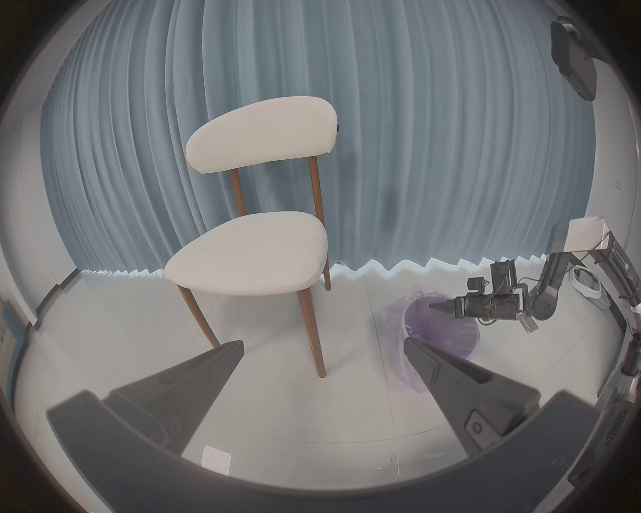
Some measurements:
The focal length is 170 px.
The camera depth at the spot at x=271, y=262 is 318 millimeters.
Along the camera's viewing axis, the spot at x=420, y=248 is 858 millimeters out.
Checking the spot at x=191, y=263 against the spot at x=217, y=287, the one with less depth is the spot at x=217, y=287.
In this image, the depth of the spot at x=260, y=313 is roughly 746 millimeters.
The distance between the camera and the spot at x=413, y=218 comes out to 803 millimeters.
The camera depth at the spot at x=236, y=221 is 535 millimeters.
